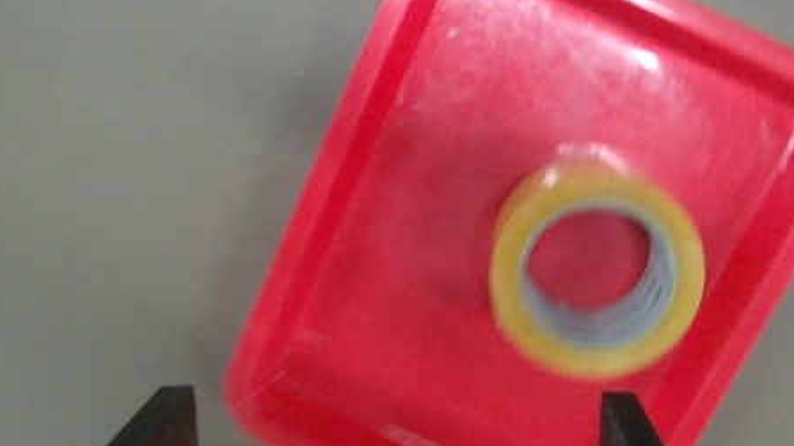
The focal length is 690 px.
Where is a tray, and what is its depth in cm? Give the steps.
Position in the image: (412, 244)
Endpoints: (321, 151), (750, 349)
Apparent size = sqrt((750 - 321)^2 + (349 - 151)^2) = 472 px
True size: about 26.2 cm
Depth = focal length * true size / apparent size = 690 * 26.2 / 472 = 38.3 cm
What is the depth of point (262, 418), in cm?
40.8
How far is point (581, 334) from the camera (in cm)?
38.1
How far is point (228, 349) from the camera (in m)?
0.433
